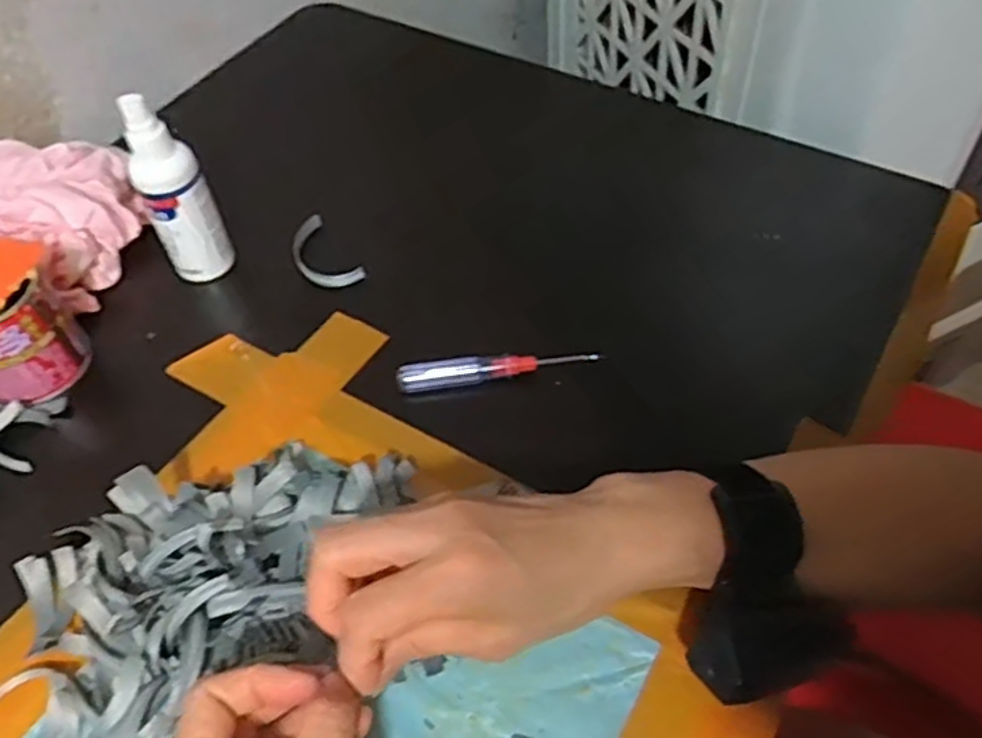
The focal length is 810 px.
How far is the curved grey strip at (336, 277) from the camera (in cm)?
55.6
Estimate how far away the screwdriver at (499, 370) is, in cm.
48.2
